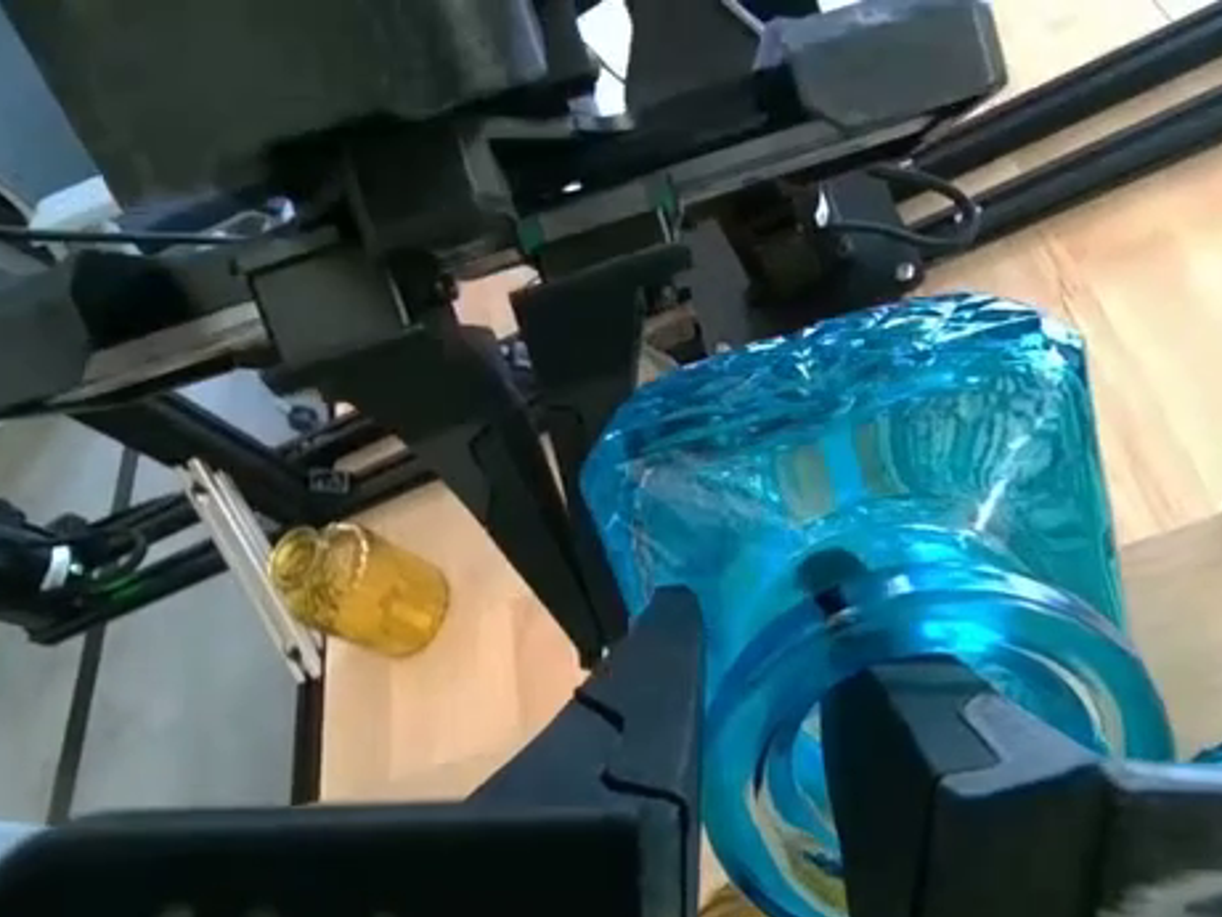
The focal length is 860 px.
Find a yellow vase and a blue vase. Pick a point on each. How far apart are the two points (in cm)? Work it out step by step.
Yellow vase: pixel (364, 592), depth ≈ 47.5 cm
Blue vase: pixel (852, 467), depth ≈ 11.0 cm
Gap across the image ≈ 20.4 cm
Depth gap = 47.5 - 11.0 = 36.5 cm
Distance = √(gap across the image² + depth gap²) = √(20.4² + 36.5²) = 41.8 cm
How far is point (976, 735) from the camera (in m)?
0.067
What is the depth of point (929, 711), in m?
0.071
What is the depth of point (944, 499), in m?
0.110
